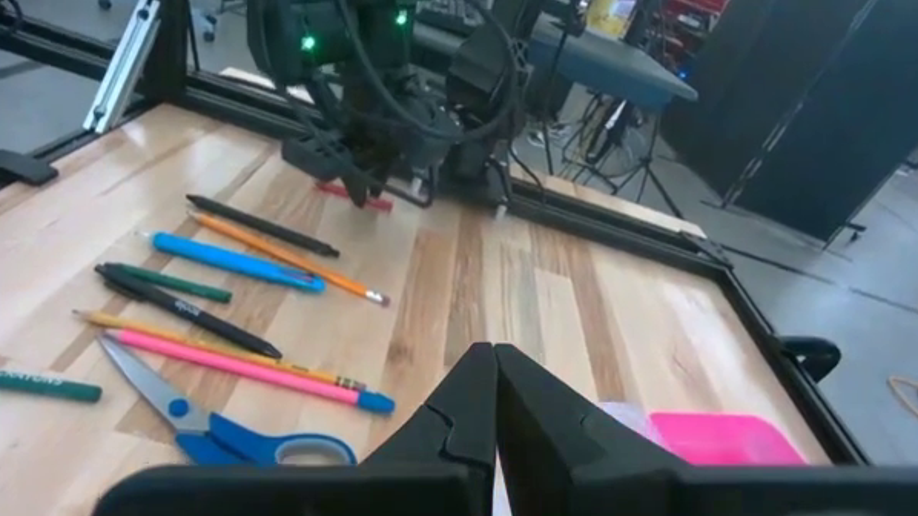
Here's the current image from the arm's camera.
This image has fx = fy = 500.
Prompt: If the image were mirrored left to right before planning, on which side, right or left, would the green pen at <8, 380> appear?
Response: right

Prompt: Seen through the front of a slide of this image, which side holds the green pen at <8, 380>, left or right?
Response: left

Prompt: If something struck the black pen at <125, 283> on its right as seen in the photo, would the black pen at <125, 283> move toward the edge or the middle of the frame?
Response: the edge

Prompt: If you cut the picture in two and binned the half with the black pen at <125, 283>, which half, right or left, did you bin?
Response: left

